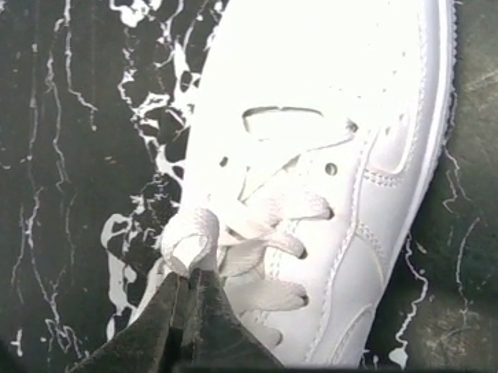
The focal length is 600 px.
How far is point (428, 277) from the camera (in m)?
0.23
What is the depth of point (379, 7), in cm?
18.3
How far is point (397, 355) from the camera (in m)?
0.24
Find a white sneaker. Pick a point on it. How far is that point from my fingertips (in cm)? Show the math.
Where the fingertips would meet: at (189, 285), depth ≈ 14.9 cm
White sneaker: at (318, 119), depth ≈ 17.9 cm
Ahead = object depth − fingertip depth = 17.9 − 14.9 = 3.0 cm
Right of the fingertips ≈ 3.7 cm
Down from the fingertips ≈ -4.6 cm
Total distance = √(ahead² + right² + down²) = √(3.0² + 3.7² + (-4.6)²) = 6.6 cm
